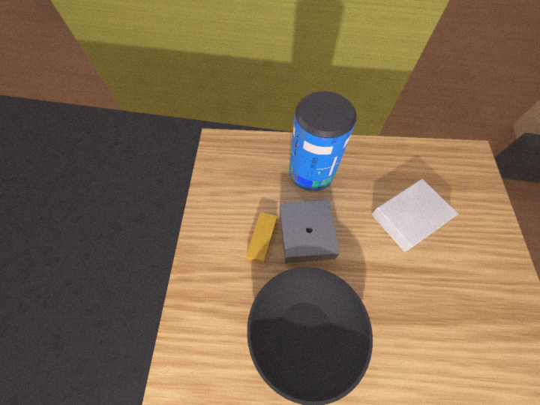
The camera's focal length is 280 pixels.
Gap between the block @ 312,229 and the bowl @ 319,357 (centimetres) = 1.7
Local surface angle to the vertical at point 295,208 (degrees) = 90
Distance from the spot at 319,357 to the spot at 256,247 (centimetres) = 13.8
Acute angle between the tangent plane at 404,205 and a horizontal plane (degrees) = 0
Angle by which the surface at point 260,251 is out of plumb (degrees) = 90
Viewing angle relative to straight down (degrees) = 26
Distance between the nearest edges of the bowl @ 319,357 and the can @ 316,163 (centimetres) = 11.6
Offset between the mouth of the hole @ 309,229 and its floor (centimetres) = 1.3
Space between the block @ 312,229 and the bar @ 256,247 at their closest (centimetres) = 0.4
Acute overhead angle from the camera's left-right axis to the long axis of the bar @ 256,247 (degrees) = 75
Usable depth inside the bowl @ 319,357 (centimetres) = 3.7
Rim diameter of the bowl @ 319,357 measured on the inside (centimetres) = 11.8
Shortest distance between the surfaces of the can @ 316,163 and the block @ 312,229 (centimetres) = 2.6
